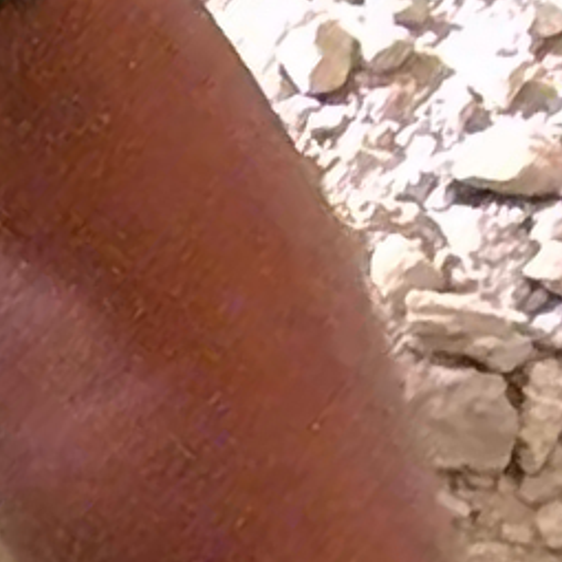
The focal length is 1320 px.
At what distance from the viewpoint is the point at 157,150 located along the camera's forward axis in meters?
0.231

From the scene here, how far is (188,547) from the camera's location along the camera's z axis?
232 millimetres

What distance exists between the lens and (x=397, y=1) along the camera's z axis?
0.623m

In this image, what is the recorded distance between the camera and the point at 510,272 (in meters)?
0.541

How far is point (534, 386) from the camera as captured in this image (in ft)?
1.708

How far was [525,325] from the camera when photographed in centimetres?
53.2

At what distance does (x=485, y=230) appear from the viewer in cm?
55.1

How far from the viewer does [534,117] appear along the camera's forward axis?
57.6 cm
